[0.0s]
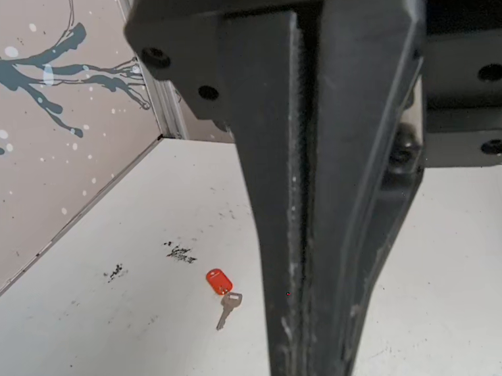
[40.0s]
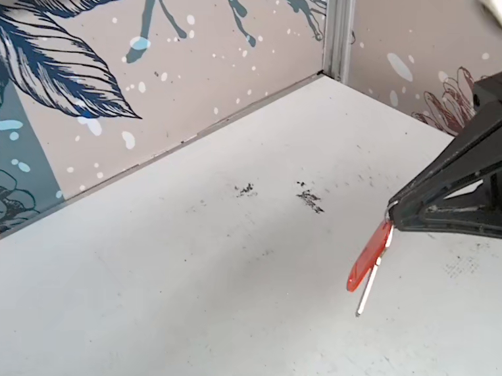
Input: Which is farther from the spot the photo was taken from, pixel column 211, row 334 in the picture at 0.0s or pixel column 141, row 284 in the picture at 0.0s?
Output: That would be pixel column 141, row 284 in the picture at 0.0s.
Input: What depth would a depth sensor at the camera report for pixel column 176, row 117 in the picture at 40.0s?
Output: Approximately 734 millimeters.
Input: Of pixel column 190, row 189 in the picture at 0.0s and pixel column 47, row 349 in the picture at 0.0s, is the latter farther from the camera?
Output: nope
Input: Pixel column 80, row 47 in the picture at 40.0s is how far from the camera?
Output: The depth is 593 millimeters.
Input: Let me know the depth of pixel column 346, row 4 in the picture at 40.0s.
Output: 839 millimeters, roughly.
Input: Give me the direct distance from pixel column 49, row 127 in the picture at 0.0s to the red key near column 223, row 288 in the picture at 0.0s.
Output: roughly 399 millimeters
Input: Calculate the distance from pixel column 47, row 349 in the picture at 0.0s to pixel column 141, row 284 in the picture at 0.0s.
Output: roughly 128 millimeters
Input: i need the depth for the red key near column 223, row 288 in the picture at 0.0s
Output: About 578 millimeters from the camera.
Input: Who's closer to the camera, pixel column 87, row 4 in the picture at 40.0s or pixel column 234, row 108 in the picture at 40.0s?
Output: The closer one is pixel column 87, row 4 in the picture at 40.0s.
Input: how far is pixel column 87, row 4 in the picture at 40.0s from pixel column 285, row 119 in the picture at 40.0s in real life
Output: My estimate is 340 millimeters.
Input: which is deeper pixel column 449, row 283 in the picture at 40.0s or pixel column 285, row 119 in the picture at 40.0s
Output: Looks like pixel column 285, row 119 in the picture at 40.0s.
